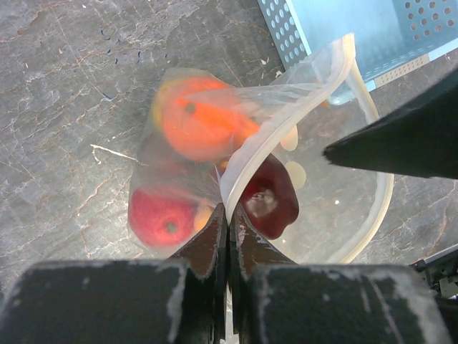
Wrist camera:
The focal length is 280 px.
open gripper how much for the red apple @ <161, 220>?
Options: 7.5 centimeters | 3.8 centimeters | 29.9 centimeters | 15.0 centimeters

7.5 centimeters

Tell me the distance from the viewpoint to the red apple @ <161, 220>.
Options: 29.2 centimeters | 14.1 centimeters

29.2 centimeters

